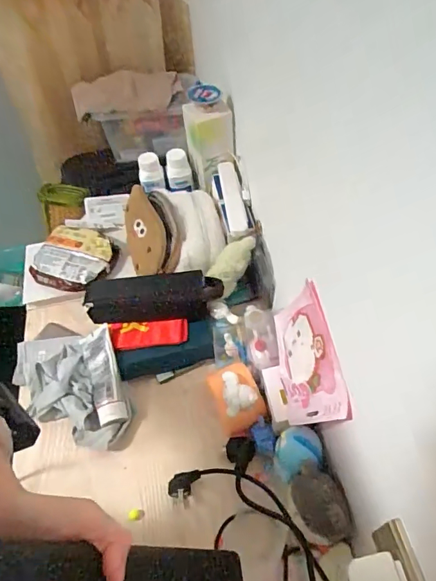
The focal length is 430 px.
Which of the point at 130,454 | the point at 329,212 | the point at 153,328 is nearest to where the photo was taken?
the point at 130,454

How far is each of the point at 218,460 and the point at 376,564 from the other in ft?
0.917

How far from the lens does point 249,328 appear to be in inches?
27.18

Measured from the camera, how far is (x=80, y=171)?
50.48 inches

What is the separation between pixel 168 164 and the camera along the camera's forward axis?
0.846m

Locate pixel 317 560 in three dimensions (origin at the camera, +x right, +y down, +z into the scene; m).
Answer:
(0.121, 0.326, 0.522)

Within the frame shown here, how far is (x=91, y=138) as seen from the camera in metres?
1.169

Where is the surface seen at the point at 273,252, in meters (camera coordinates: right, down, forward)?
(0.122, -0.084, 0.947)

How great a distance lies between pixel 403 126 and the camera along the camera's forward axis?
26.55 inches

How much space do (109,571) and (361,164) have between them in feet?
2.349

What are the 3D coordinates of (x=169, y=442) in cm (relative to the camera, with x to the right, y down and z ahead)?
(-7.2, 22.7, 64.3)

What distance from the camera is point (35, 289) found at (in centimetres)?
101.0

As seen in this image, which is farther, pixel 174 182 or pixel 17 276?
pixel 17 276

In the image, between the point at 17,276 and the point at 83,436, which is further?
the point at 17,276

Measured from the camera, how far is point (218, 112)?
75.8 cm

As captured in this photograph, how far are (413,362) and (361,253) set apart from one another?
254 millimetres

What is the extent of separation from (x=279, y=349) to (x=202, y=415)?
16.1 cm

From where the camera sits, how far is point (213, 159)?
0.825 metres

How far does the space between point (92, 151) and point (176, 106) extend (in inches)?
12.71

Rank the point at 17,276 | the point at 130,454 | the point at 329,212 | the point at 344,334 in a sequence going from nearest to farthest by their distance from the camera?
the point at 130,454, the point at 329,212, the point at 344,334, the point at 17,276

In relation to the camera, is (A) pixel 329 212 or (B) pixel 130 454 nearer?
(B) pixel 130 454

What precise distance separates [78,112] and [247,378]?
2.759ft

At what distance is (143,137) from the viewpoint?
43.59 inches
